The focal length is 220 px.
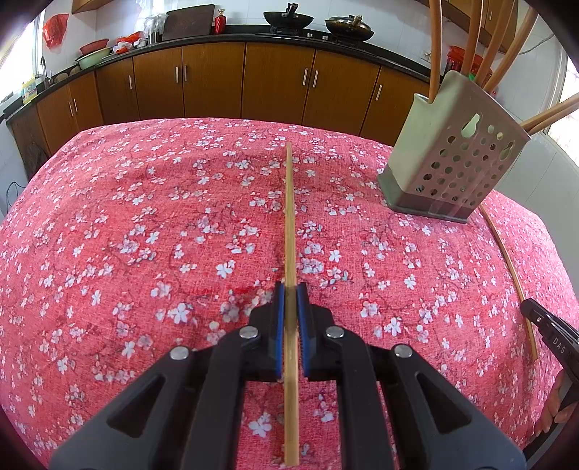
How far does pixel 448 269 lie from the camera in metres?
0.15

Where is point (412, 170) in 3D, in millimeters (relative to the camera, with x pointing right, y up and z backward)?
(106, 56, -163)

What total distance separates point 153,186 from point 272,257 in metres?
0.12

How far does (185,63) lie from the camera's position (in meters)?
0.87

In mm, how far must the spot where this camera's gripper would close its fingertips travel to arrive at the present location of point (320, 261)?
31

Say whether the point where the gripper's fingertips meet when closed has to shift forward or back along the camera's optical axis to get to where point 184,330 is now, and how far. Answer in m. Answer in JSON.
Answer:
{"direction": "back", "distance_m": 0.029}

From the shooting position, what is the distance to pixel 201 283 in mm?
121

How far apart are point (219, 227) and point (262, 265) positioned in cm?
4.2

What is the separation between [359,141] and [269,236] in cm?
20.6

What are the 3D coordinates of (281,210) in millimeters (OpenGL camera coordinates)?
(-5, 19, -167)

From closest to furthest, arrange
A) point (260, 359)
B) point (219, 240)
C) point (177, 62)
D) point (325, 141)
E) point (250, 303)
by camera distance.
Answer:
point (260, 359), point (250, 303), point (219, 240), point (325, 141), point (177, 62)

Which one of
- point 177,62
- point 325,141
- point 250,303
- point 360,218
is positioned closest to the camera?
point 250,303

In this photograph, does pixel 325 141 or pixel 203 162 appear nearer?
pixel 203 162

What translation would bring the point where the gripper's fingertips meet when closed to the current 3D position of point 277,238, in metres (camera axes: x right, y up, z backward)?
(-0.007, 0.033, -0.019)

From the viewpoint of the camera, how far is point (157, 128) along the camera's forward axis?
234 millimetres

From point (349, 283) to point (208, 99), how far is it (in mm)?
1365

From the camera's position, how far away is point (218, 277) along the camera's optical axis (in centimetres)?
12.5

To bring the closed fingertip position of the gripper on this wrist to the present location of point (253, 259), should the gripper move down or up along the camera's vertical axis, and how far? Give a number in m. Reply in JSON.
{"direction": "up", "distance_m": 0.020}

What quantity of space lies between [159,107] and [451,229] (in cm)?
156.7

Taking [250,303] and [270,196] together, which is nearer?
[250,303]

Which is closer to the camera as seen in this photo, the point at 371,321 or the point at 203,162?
the point at 371,321

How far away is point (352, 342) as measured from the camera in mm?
70

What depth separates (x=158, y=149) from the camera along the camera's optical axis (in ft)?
0.66

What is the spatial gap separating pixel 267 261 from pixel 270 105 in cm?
126.1

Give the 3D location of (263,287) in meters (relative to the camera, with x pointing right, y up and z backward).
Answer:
(-0.014, -0.030, -0.126)

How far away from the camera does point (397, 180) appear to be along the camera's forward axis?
0.19 meters

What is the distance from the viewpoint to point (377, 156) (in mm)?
252
